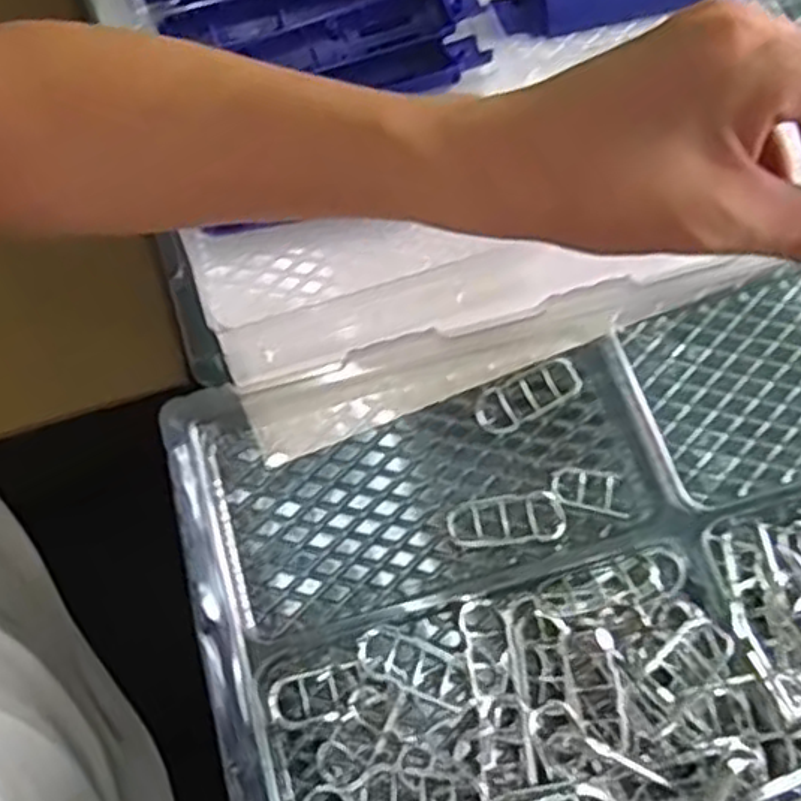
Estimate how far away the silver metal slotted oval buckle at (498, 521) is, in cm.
40.2
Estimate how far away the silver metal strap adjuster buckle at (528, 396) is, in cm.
42.6
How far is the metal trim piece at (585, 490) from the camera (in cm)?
40.6
